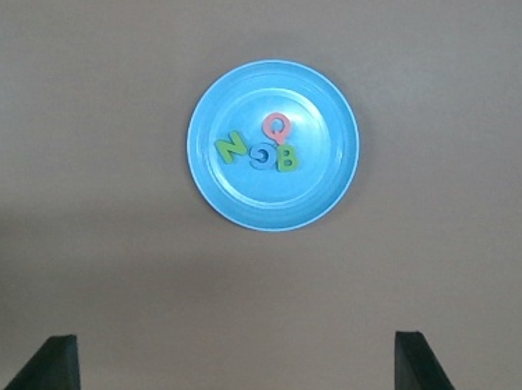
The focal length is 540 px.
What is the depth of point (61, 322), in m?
0.649
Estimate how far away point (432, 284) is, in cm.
64.2
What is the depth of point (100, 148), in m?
0.642
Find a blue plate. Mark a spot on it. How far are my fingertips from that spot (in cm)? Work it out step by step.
Where the fingertips would meet: at (236, 342), depth ≈ 16.4 cm
Blue plate: at (243, 194), depth ≈ 63.3 cm
Ahead = object depth - fingertip depth = 63.3 - 16.4 = 46.9 cm
Right of the fingertips ≈ -2.3 cm
Down from the fingertips ≈ -0.4 cm
Distance = sqrt(ahead^2 + right^2 + down^2) = sqrt(46.9^2 + (-2.3)^2 + (-0.4)^2) = 47.0 cm
